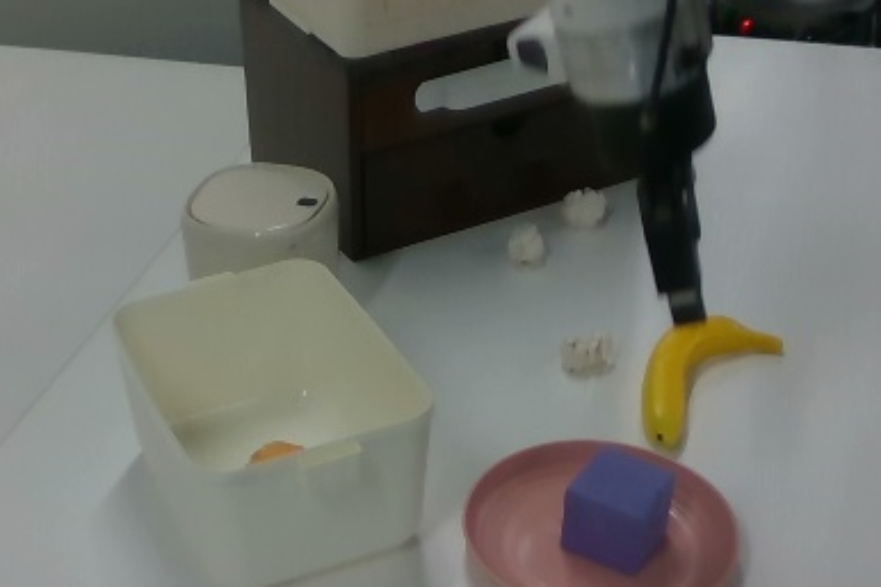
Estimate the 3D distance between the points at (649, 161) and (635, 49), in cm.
8.1
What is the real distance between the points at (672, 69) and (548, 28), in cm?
8.3
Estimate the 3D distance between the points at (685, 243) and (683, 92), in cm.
9.1
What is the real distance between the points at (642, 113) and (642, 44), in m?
0.06
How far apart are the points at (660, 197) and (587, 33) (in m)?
0.12
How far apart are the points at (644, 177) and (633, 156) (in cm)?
1.6
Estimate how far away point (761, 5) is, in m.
0.71
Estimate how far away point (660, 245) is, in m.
0.86
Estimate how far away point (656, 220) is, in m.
0.85
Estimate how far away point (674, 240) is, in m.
0.86
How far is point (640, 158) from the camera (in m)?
0.86
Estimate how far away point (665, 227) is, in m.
0.85
